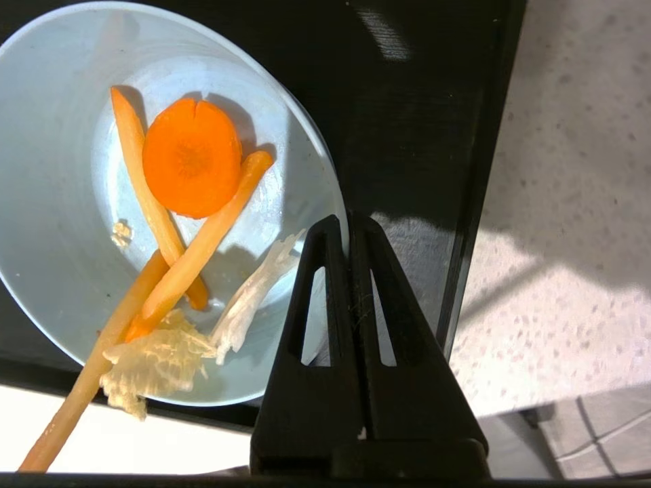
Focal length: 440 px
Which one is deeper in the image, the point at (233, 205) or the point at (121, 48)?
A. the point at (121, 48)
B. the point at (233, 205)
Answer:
B
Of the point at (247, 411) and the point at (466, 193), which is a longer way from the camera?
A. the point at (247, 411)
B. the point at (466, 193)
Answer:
A
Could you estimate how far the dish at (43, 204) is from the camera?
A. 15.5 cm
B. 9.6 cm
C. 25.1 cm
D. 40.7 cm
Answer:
A
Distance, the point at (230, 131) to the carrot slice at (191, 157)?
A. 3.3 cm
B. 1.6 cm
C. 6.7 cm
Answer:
B
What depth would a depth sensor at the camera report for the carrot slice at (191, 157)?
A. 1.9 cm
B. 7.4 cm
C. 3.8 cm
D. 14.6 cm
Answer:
D
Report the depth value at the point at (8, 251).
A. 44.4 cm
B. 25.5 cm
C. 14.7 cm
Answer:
C
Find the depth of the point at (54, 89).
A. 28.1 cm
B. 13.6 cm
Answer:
B
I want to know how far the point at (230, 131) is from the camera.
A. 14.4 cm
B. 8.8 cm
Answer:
A
